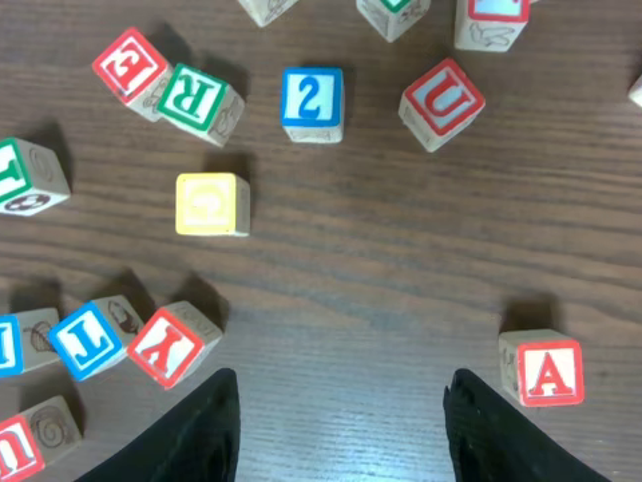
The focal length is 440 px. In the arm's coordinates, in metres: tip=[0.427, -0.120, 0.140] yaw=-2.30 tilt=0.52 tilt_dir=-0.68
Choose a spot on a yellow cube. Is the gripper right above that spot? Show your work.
Yellow cube: at (211, 193)
Going straight down, the gripper lands at: (344, 319)
Offset right in the picture ≈ -0.066 m
Offset up in the picture ≈ 0.065 m
Picture right, in the arm's axes = (cos(yaw), sin(yaw)) = (cos(-2.30), sin(-2.30)) = (-0.666, -0.746)
Picture up, in the arm's axes = (-sin(yaw), cos(yaw)) = (0.746, -0.666)
Move = offset right × picture right + offset up × picture up = -0.066 × (-0.666, -0.746) + 0.065 × (0.746, -0.666) = (0.092, 0.006) m
New position = tip + move = (0.427, -0.120) + (0.092, 0.006) = (0.519, -0.114) m
Length of the move = √(0.092² + 0.006²) = 0.092 m
Lined up (within 0.02 m)? 0.092 ≥ 0.02, so no
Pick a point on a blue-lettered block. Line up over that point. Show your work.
Blue-lettered block: at (313, 85)
Going straight down, the gripper lands at: (344, 319)
Offset right in the picture ≈ -0.016 m
Offset up in the picture ≈ 0.118 m
Picture right, in the arm's axes = (cos(yaw), sin(yaw)) = (cos(-2.30), sin(-2.30)) = (-0.666, -0.746)
Picture up, in the arm's axes = (-sin(yaw), cos(yaw)) = (0.746, -0.666)
Move = offset right × picture right + offset up × picture up = -0.016 × (-0.666, -0.746) + 0.118 × (0.746, -0.666) = (0.099, -0.067) m
New position = tip + move = (0.427, -0.120) + (0.099, -0.067) = (0.526, -0.187) m
Length of the move = √(0.099² + (-0.067)²) = 0.120 m
Lined up already (within 0.02 m)? 0.120 ≥ 0.02, so no
